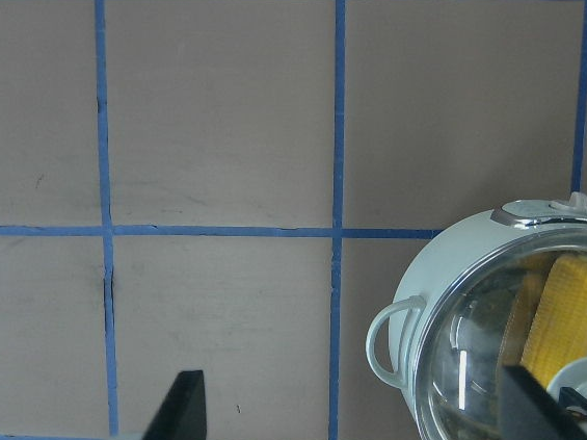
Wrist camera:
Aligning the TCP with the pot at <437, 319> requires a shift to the right.
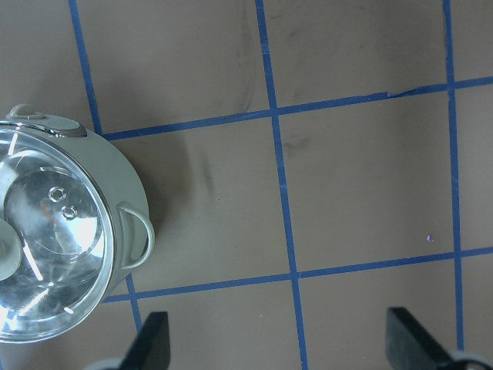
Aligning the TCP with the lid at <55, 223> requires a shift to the left.
